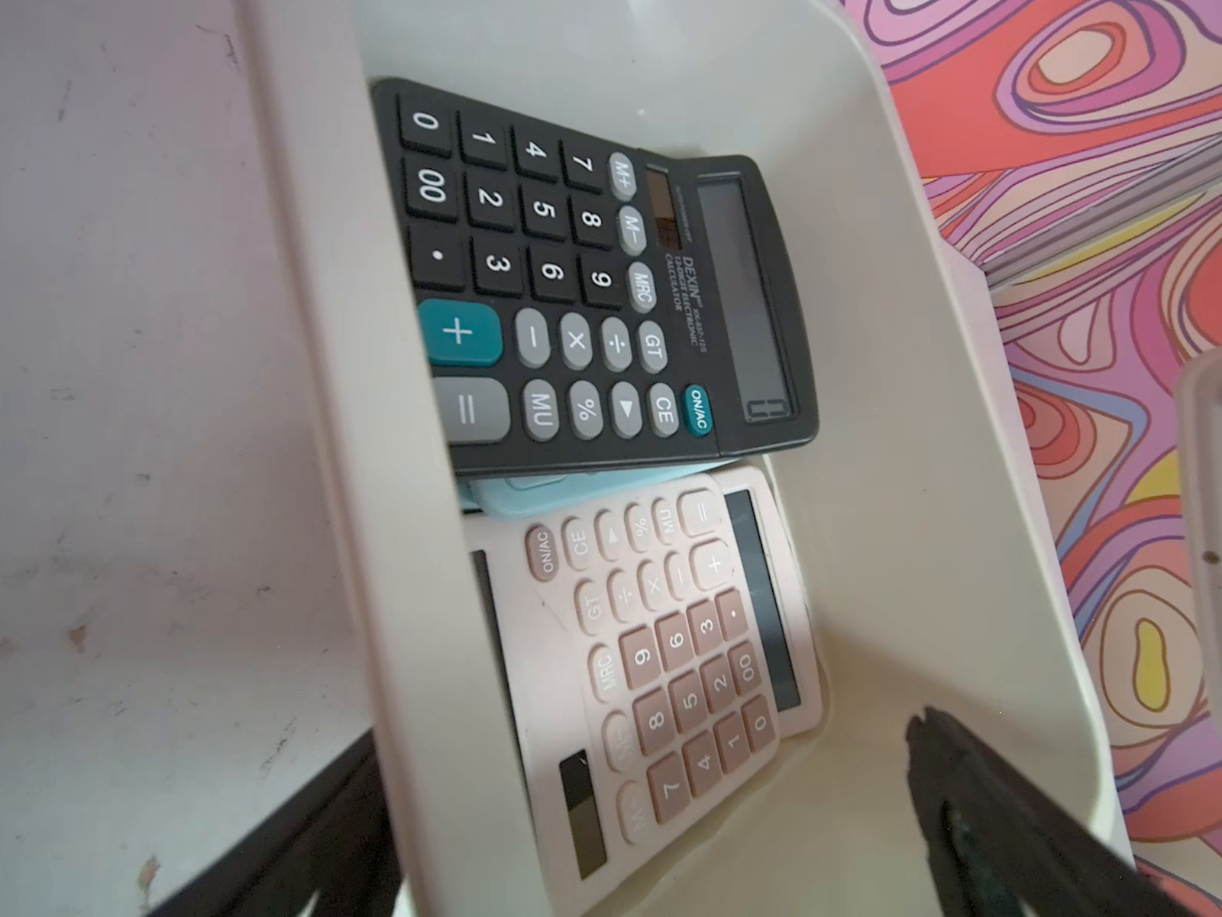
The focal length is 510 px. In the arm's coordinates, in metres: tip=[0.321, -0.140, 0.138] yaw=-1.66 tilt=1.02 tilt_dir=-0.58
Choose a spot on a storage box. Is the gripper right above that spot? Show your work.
Storage box: at (939, 606)
Spot straight below the gripper: (455, 706)
Error right in the picture ≈ 0.165 m
Error up in the picture ≈ 0.035 m
Picture right, in the arm's axes = (cos(yaw), sin(yaw)) = (cos(-1.66), sin(-1.66)) = (-0.089, -0.996)
Picture up, in the arm's axes = (-sin(yaw), cos(yaw)) = (0.996, -0.089)
Move = error right · picture right + error up · picture up = 0.165 · (-0.089, -0.996) + 0.035 · (0.996, -0.089) = (0.020, -0.167) m
New position = tip + move = (0.321, -0.140) + (0.020, -0.167) = (0.341, -0.307) m
Length of the move = √(0.020² + (-0.167)²) = 0.168 m
Lined up (within 0.02 m)? 0.168 ≥ 0.02, so no
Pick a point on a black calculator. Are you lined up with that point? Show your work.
Black calculator: at (612, 319)
Spot straight below the gripper: (455, 706)
Error right in the picture ≈ 0.009 m
Error up in the picture ≈ 0.113 m
Picture right, in the arm's axes = (cos(yaw), sin(yaw)) = (cos(-1.66), sin(-1.66)) = (-0.089, -0.996)
Picture up, in the arm's axes = (-sin(yaw), cos(yaw)) = (0.996, -0.089)
Move = error right · picture right + error up · picture up = 0.009 · (-0.089, -0.996) + 0.113 · (0.996, -0.089) = (0.112, -0.019) m
New position = tip + move = (0.321, -0.140) + (0.112, -0.019) = (0.433, -0.159) m
Length of the move = √(0.112² + (-0.019)²) = 0.114 m
Lined up (within 0.02 m)? 0.114 ≥ 0.02, so no
